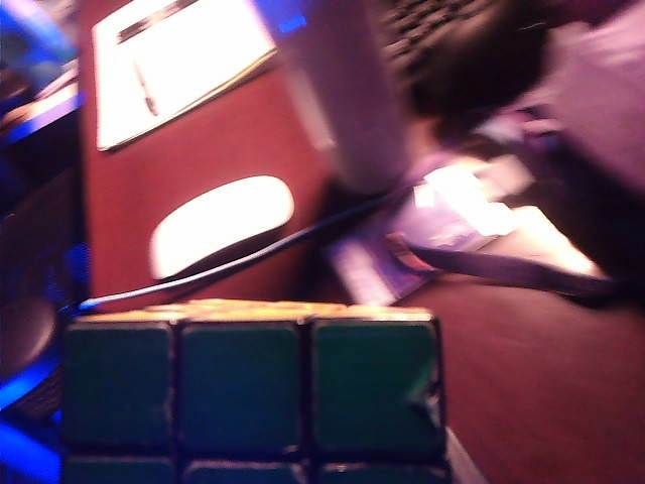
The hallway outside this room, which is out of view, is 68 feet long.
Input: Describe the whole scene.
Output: A cluttered reddish desk is seen at a tilt, with a puzzle cube close to the camera showing green squares on its front. Behind it are a white mouse, a cable, a pale cylinder, paper and other items. The picture is blurry, with bright highlights and blue light along the left side.
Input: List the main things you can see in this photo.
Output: There is a puzzle cube, a white computer mouse, a cable, a pale cylindrical object, a dark keyboard, a strap and some white paper with a pen on it, all on a reddish desk.
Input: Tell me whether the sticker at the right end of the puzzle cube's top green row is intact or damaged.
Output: It is damaged, with a torn patch near its right edge.
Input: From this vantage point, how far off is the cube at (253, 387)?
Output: About 7.2cm.
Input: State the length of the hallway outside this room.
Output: The hallway is 68 feet long.
